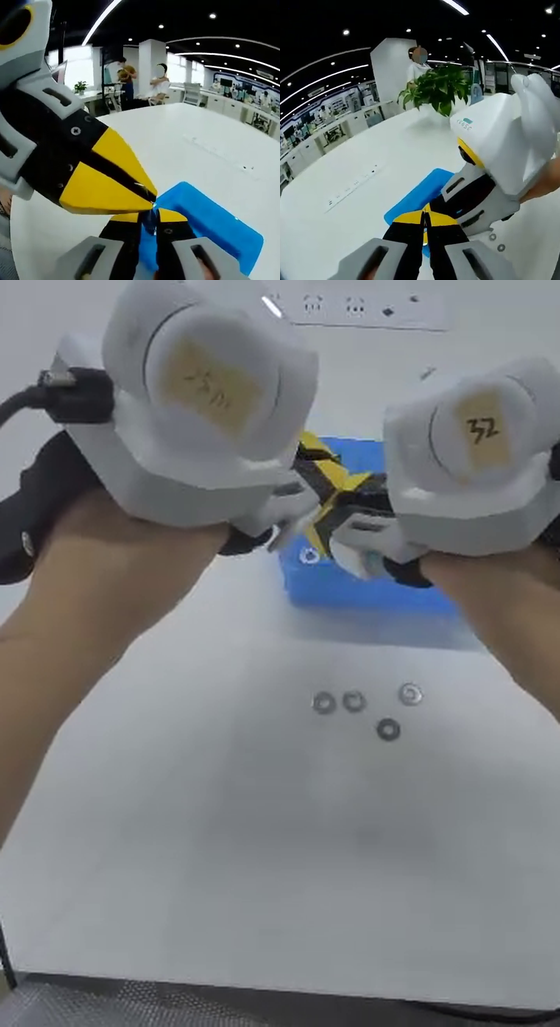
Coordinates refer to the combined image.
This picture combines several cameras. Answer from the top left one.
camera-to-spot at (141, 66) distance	347 cm.
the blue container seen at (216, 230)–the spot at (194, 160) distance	20 cm.
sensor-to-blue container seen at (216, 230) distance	12 cm.
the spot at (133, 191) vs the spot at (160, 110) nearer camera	The spot at (133, 191).
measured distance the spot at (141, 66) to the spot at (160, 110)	348 cm.
